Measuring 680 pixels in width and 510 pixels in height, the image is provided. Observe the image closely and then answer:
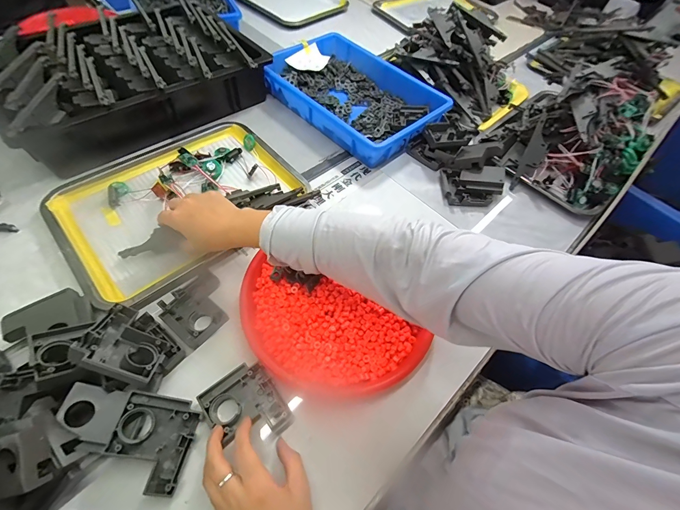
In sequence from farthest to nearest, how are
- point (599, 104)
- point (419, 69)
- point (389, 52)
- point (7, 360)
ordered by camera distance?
point (389, 52) > point (419, 69) > point (599, 104) > point (7, 360)

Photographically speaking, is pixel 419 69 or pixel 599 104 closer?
pixel 599 104

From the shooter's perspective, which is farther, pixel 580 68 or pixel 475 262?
pixel 580 68

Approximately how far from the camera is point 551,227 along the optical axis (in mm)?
555

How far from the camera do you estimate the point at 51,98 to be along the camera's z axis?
18.75 inches

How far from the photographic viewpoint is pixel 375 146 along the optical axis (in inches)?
21.54

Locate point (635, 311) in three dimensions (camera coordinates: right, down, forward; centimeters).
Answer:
(17.0, 3.2, 17.7)

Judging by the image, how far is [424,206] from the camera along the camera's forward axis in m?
0.559

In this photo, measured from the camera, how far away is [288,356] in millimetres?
372

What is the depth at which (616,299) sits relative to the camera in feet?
0.611

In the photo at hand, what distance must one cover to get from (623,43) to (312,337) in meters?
1.020

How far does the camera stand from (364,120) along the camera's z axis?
65.3cm

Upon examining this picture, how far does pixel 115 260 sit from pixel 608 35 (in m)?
1.160

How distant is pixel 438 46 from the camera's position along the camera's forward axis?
26.27 inches

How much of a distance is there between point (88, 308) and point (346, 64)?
72.0cm

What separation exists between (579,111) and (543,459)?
0.612 meters

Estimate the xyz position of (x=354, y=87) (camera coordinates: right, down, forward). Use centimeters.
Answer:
(3.4, -39.4, 72.6)

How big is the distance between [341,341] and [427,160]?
40.5 cm

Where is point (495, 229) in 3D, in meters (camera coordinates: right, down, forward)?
(0.278, -0.046, 0.552)

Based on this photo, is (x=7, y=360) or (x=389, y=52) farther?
(x=389, y=52)

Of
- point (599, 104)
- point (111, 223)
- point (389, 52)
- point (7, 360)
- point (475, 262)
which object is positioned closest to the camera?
point (475, 262)

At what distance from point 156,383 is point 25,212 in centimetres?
36.8

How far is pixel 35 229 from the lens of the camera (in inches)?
18.21
